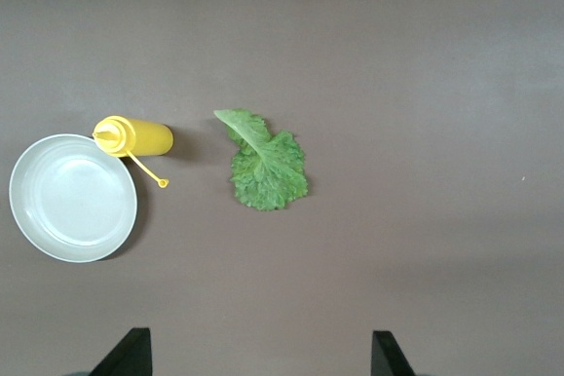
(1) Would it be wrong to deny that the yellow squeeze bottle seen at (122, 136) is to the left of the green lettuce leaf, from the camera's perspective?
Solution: yes
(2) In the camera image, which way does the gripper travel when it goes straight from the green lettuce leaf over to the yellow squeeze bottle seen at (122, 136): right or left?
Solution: left
